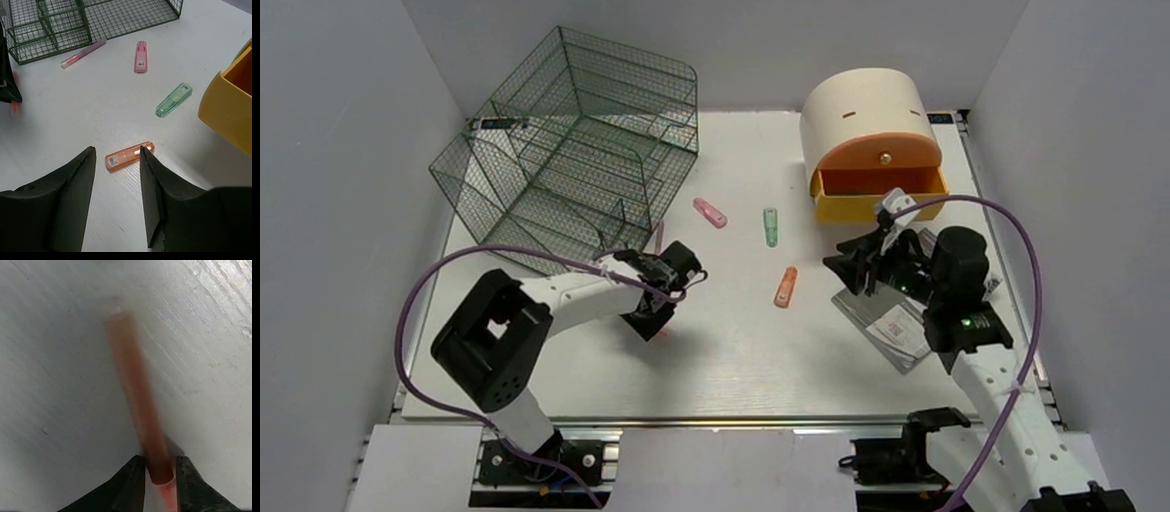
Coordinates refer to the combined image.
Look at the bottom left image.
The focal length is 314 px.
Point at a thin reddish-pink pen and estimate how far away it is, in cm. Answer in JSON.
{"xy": [135, 384], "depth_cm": 13.0}
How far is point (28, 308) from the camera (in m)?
0.116
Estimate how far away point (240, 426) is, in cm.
14.5
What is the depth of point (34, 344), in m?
0.122
